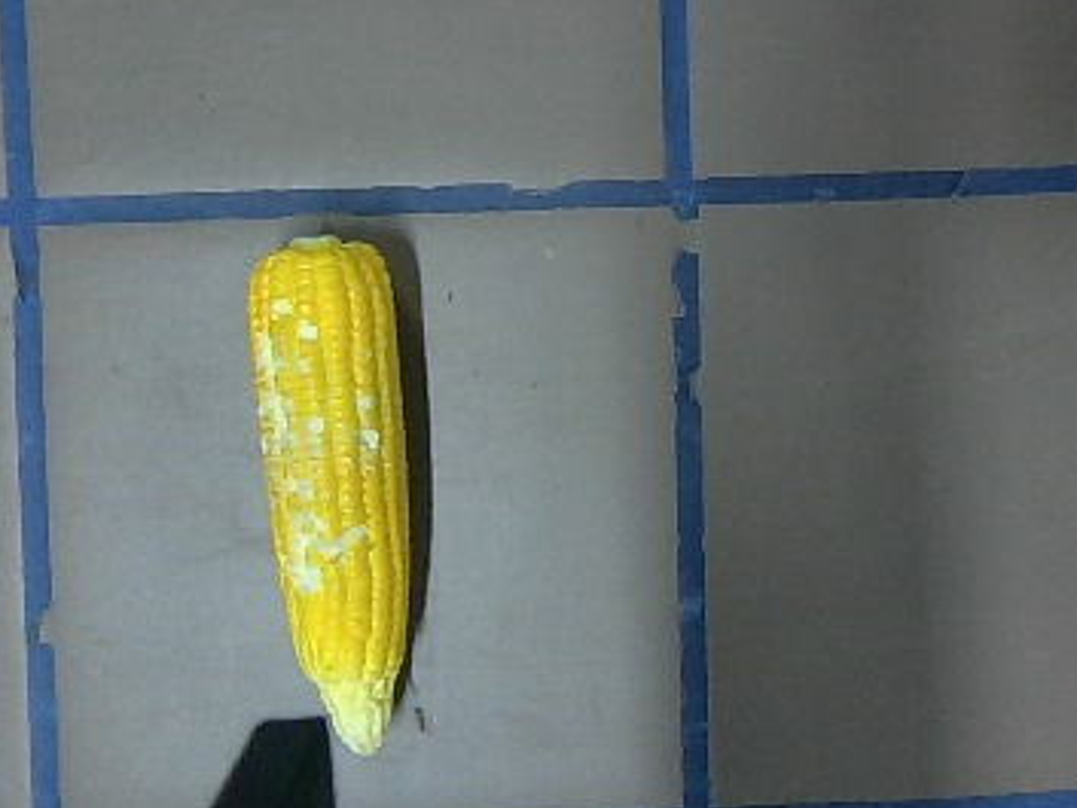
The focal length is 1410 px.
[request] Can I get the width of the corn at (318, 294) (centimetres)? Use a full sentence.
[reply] The real-world width of the corn at (318, 294) is close to 4.6 centimetres.
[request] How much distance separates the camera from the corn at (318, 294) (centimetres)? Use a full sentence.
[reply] Looking through the camera, the corn at (318, 294) is about 47.9 centimetres away.
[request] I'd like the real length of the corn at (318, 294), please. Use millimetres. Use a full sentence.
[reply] A ruler laid along the corn at (318, 294) would read about 189 millimetres.
